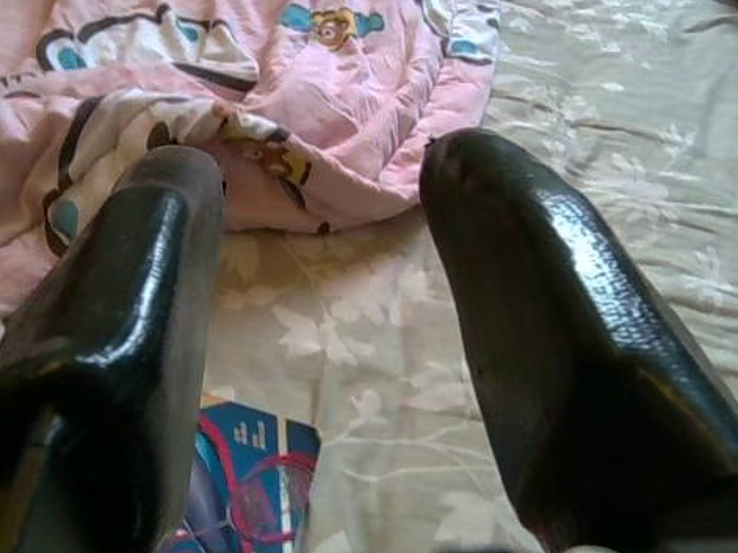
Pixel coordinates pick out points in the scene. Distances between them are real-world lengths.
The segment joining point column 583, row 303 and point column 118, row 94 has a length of 352 mm.
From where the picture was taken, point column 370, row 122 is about 470 mm away.
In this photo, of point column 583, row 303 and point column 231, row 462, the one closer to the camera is point column 583, row 303.
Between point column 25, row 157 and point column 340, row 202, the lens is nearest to point column 25, row 157.
